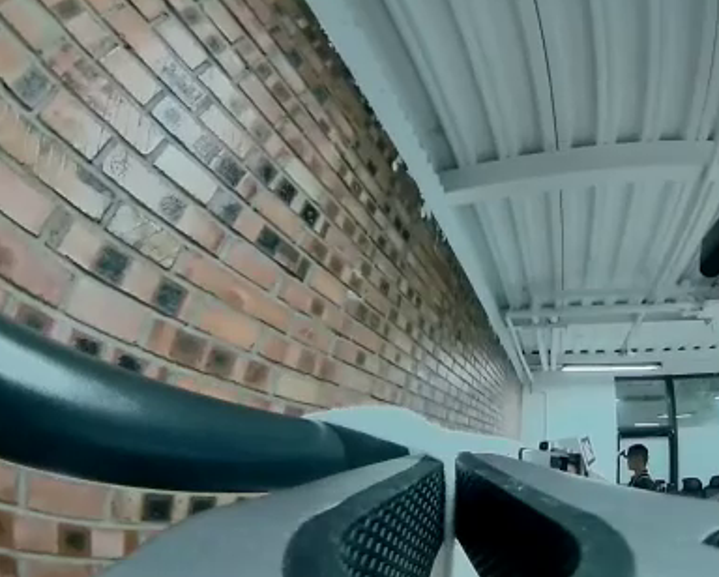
**camera to the spot at pixel (x=688, y=439) distance pls
In centimetres, please.**
Approx. 181.9 cm

**Give me the direct distance from the spot at pixel (x=255, y=325) to the spot at pixel (x=598, y=433). In centimetres, please.**
Approx. 413.5 cm

**What's the distance from my viewpoint to the spot at pixel (x=255, y=205) in centimetres?**
Approx. 55.1 cm

**Work out how far the spot at pixel (x=255, y=325) is from the camera's viewpoint. In centimetres, please.**
Approx. 53.2 cm

